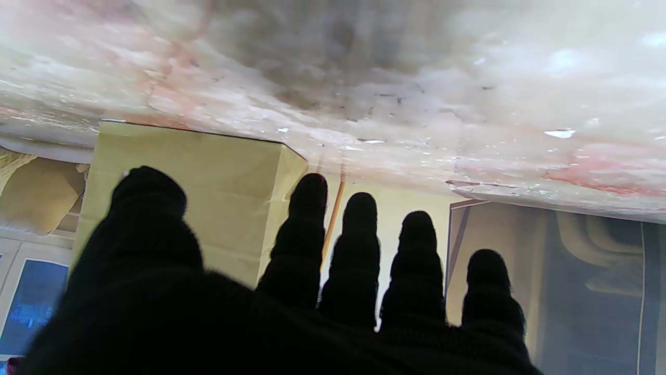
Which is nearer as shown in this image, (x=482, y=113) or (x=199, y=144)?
(x=482, y=113)

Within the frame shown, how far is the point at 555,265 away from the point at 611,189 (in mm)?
411

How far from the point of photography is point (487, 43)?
0.273 feet

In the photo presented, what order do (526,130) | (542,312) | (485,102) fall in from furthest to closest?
(542,312) > (526,130) > (485,102)

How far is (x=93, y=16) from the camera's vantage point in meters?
0.101

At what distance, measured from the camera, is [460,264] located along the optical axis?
0.650m

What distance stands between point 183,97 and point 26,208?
858 millimetres

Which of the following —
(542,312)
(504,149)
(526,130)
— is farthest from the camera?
(542,312)

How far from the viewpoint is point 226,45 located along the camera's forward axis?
0.355 feet

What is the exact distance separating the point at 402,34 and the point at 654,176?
0.815 feet

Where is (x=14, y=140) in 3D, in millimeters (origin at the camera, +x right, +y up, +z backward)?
(-824, 110, -713)

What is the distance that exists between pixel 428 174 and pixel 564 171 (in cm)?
14.3

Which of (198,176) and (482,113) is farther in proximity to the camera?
(198,176)

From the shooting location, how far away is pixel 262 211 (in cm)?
27.5

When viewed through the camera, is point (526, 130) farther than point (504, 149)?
No

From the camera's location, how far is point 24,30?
0.121 meters

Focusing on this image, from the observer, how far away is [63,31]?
0.116m

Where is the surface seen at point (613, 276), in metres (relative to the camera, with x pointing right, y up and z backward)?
(0.515, -0.174, -0.519)

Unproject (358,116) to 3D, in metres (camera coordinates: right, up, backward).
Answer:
(0.014, 0.039, -0.168)

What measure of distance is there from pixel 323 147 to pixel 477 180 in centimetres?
19.5

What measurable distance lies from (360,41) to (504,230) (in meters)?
0.679

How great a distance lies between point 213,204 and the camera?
0.928 ft

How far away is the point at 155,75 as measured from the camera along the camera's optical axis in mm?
153
